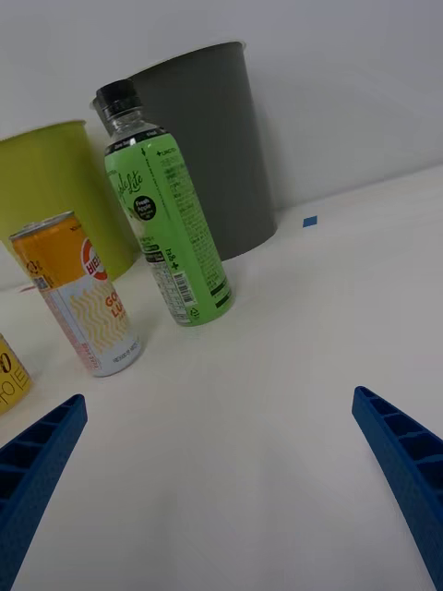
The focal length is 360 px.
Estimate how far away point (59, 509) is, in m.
0.201
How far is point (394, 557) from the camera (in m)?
0.130
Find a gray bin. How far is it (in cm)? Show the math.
Position in the image: (209, 105)
Opposite edges: (184, 54), (259, 244)
Size in the image = √((259 − 184)² + (244 − 54)²) = 204 px
True size ≈ 23.0 cm
Distance = focal length × true size ÷ size in the image = 360 × 23.0 ÷ 204 = 40.6 cm
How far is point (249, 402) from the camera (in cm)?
22.5
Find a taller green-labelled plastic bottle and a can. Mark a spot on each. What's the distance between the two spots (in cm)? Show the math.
Taller green-labelled plastic bottle: pixel (148, 173), depth ≈ 27.8 cm
Can: pixel (66, 270), depth ≈ 27.0 cm
Offset in the image plane ≈ 9.6 cm
Depth offset = 27.8 − 27.0 = 0.8 cm
Total distance = √(offset in the image plane² + depth offset²) = √(9.6² + 0.8²) = 9.6 cm
